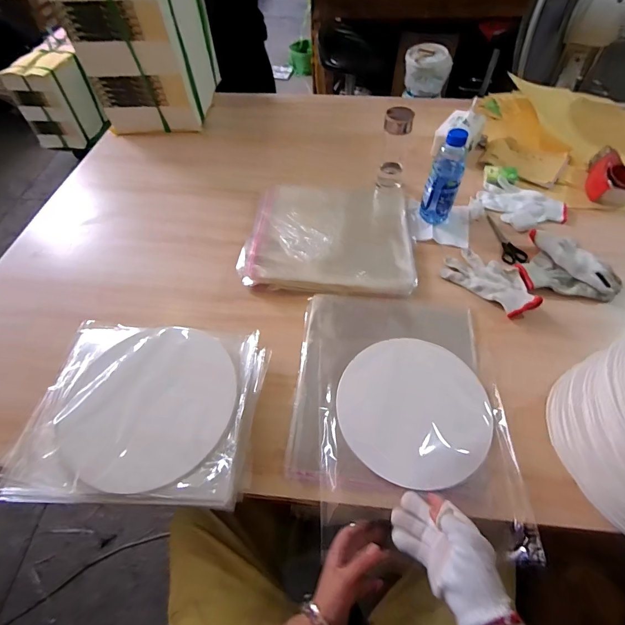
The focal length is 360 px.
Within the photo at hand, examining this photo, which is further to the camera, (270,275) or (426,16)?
(426,16)

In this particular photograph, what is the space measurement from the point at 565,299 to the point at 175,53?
1.07m

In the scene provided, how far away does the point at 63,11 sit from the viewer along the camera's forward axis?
819 mm

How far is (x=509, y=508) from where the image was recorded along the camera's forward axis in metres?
0.49

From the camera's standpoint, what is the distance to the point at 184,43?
3.025ft

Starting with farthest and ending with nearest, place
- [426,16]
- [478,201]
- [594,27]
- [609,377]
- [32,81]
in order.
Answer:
[426,16] > [32,81] > [594,27] > [478,201] > [609,377]

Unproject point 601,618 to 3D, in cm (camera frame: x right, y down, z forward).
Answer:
(70.1, 74.0, 88.6)

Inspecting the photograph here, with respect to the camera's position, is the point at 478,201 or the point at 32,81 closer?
the point at 478,201

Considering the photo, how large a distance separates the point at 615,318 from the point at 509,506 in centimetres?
41.1

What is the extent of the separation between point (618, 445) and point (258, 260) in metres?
0.62

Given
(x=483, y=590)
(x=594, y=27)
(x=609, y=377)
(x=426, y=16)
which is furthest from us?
(x=426, y=16)

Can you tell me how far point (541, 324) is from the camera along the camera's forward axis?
655 mm

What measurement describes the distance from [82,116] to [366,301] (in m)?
2.06

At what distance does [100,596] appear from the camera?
104.5 cm

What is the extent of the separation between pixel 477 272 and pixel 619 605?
0.87 m

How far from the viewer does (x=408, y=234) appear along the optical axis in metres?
0.77

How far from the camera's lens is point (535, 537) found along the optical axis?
46.7 cm

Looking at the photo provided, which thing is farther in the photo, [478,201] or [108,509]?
[108,509]

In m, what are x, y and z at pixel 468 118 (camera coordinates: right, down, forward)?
(0.407, -0.508, 0.906)

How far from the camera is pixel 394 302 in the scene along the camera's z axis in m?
0.70

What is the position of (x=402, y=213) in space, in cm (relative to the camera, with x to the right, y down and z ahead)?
(20.0, -22.1, 78.3)

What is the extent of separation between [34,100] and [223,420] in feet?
6.93

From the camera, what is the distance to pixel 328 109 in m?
1.07
